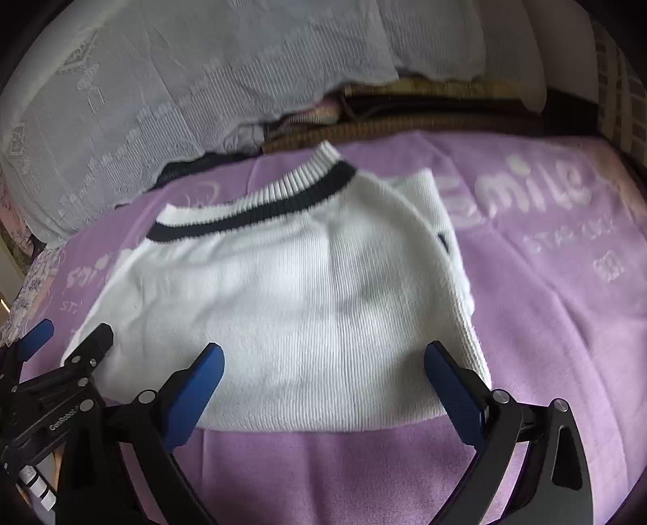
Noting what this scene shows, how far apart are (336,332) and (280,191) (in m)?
0.173

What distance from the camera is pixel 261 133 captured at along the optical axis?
46.5 centimetres

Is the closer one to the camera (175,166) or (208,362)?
(208,362)

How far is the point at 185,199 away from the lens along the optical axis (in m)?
0.327

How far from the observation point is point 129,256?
249 millimetres

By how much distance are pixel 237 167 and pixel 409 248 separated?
12.13 inches

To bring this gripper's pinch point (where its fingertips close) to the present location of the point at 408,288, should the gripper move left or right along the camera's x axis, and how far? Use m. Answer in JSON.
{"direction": "right", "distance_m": 0.046}

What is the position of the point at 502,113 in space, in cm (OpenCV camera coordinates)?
(41.1, -37.6, 37.3)

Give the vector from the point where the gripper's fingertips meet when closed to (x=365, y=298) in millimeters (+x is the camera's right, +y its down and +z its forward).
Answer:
(22, -23, 15)

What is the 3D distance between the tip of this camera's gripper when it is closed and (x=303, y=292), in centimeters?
4.1

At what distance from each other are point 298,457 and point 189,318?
0.108 m

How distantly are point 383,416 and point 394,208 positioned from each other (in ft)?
0.464

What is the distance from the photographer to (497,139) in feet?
0.783

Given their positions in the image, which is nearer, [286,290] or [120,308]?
[286,290]

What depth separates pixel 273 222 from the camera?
0.225 metres

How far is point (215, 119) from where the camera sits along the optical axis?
421 millimetres

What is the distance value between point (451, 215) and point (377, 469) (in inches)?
7.61

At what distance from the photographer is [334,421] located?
10.0 cm

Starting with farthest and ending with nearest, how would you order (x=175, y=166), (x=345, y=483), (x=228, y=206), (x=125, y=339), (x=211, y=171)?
(x=175, y=166) > (x=211, y=171) > (x=228, y=206) > (x=125, y=339) > (x=345, y=483)

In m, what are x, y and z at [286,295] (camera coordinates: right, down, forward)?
(-0.024, 0.013, 0.157)

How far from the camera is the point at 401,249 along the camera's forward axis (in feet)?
0.513

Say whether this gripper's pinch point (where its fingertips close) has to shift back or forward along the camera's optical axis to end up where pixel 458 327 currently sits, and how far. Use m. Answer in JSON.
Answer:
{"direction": "back", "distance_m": 0.025}

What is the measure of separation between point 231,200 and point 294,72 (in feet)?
1.003

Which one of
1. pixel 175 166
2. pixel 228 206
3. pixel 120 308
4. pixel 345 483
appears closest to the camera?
pixel 345 483

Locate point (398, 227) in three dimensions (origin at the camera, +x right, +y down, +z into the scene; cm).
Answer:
(5.1, -3.3, 16.8)

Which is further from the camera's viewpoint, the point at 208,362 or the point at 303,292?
the point at 303,292

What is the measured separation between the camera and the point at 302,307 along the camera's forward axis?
0.149m
